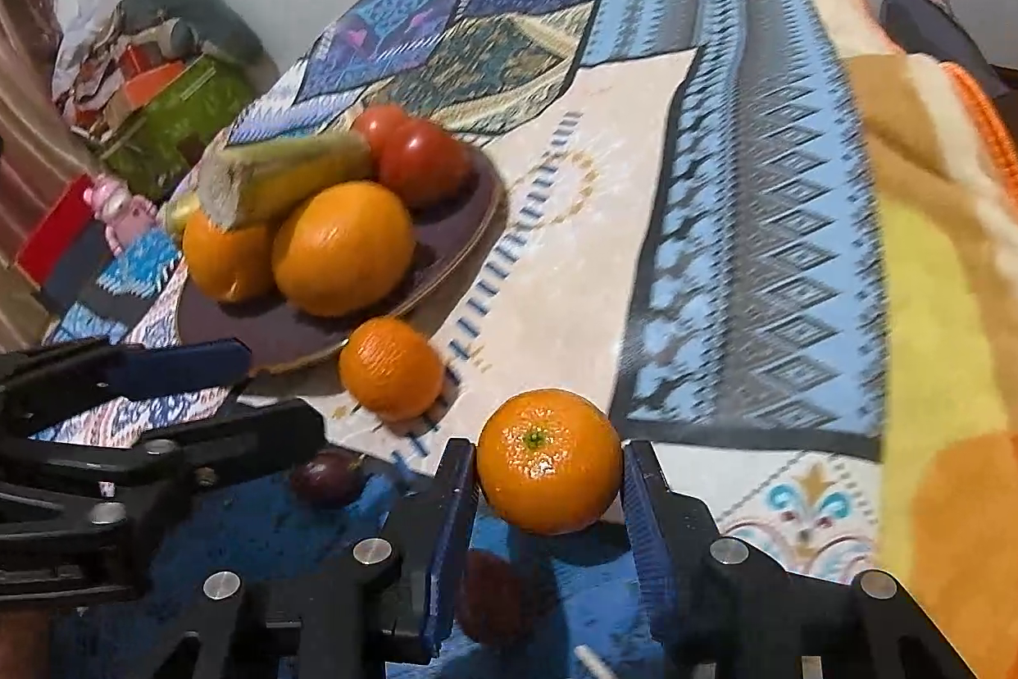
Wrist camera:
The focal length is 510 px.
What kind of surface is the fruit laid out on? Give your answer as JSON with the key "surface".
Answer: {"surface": "patterned fabric"}
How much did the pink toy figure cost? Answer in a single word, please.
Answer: Unknown
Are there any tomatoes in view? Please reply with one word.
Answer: Yes
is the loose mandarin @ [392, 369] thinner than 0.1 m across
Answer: yep
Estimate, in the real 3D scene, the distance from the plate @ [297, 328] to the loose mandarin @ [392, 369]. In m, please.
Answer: 0.089 m
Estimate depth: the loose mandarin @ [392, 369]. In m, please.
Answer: The camera is 0.163 m from the loose mandarin @ [392, 369].
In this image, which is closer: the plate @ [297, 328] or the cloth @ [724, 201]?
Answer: The cloth, I think.
